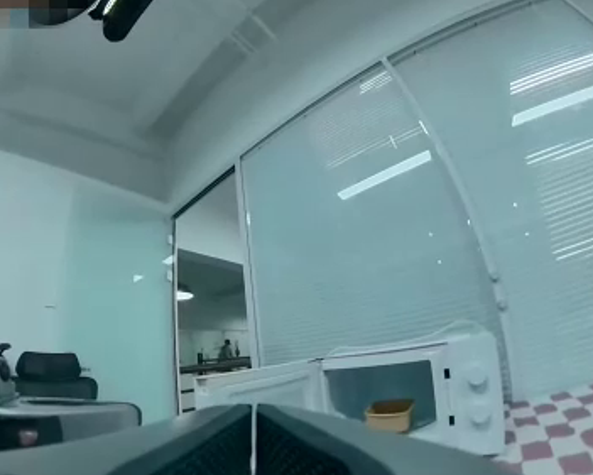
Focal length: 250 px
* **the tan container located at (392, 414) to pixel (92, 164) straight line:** 2.64 meters.
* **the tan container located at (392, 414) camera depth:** 0.51 meters.
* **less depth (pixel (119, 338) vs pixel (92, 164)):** Pixel (119, 338).
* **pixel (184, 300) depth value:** 1.94 meters.
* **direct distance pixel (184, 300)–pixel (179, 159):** 1.40 meters.
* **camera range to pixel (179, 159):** 2.35 meters.
